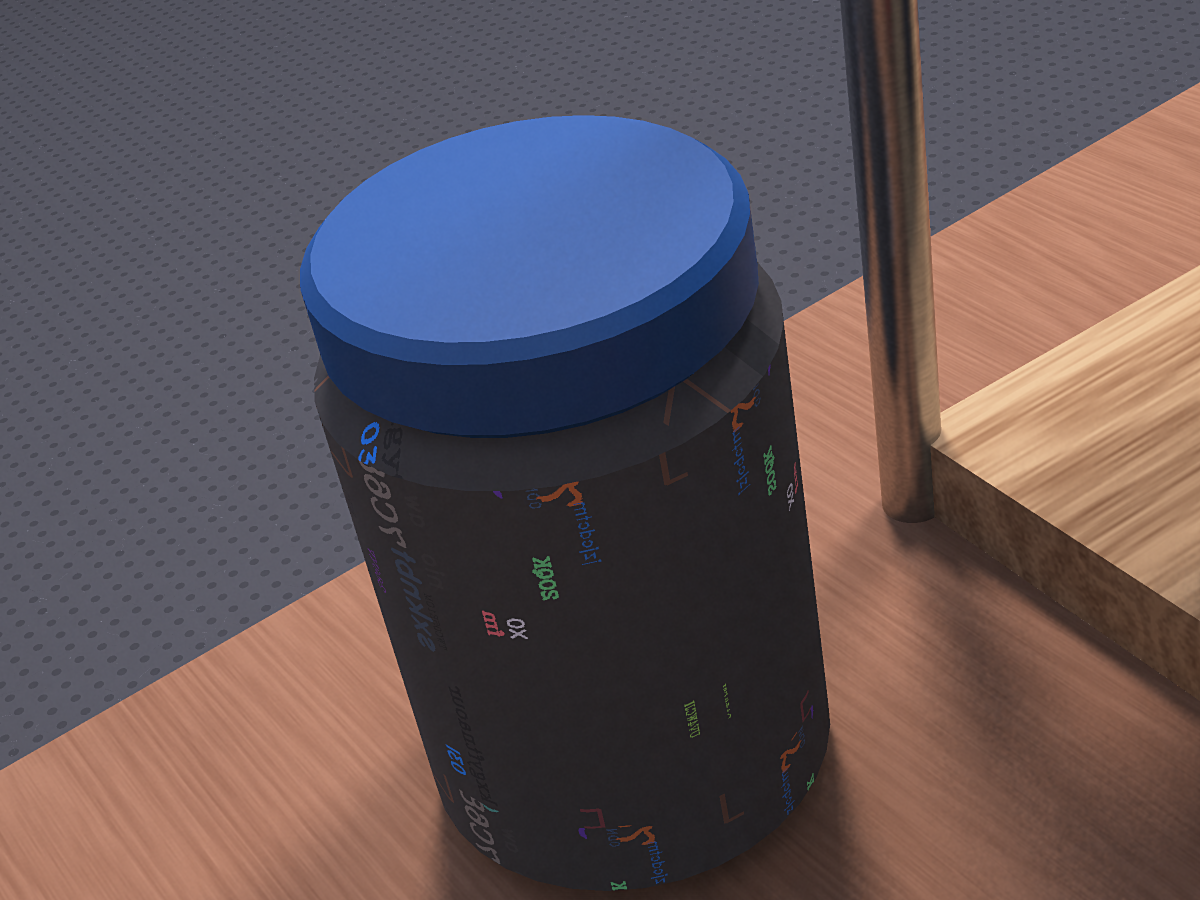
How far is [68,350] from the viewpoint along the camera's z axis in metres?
1.661

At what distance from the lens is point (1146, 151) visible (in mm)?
437

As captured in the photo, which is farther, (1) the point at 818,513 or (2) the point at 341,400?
(1) the point at 818,513

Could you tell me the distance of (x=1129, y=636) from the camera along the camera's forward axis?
306 millimetres

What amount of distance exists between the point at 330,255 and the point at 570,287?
3.7 cm

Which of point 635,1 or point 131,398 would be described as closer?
point 131,398

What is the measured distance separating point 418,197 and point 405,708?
0.361 feet

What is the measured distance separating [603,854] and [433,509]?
0.069 metres

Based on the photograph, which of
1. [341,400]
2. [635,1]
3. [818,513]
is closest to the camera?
[341,400]

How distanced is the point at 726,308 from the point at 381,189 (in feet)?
0.185

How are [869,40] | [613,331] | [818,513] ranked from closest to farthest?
[613,331], [869,40], [818,513]

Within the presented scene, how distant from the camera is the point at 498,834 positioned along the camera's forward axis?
279 millimetres

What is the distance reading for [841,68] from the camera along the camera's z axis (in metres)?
1.861

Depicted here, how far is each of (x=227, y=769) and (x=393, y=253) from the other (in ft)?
0.396

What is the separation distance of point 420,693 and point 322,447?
1222 mm

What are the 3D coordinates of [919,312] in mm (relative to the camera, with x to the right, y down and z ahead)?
(56, -24, 315)

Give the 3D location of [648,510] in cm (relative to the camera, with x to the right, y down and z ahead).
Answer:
(0.6, 0.8, 23.5)

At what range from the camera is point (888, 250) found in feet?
1.006

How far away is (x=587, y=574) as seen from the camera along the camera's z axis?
238 millimetres

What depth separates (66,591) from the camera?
54.30 inches

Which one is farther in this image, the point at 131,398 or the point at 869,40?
the point at 131,398

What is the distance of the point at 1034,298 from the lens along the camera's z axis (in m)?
0.395

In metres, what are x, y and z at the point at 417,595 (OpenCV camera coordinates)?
(-0.025, 0.020, 0.251)
